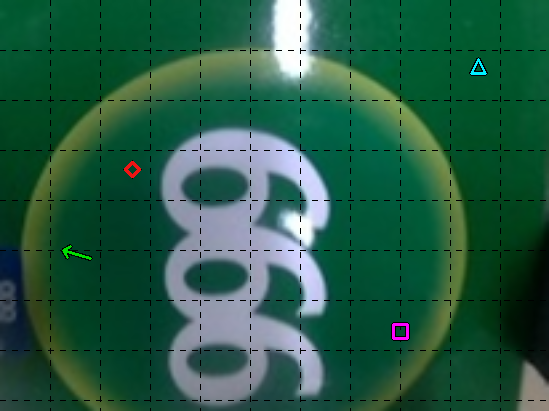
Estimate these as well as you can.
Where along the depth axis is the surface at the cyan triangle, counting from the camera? 3.1 in
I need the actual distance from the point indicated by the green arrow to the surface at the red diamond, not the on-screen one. 0.5 in
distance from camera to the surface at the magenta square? 3.4 in
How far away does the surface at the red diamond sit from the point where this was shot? 2.9 in
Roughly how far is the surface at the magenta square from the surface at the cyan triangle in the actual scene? 1.3 in
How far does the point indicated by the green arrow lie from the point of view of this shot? 3.0 in
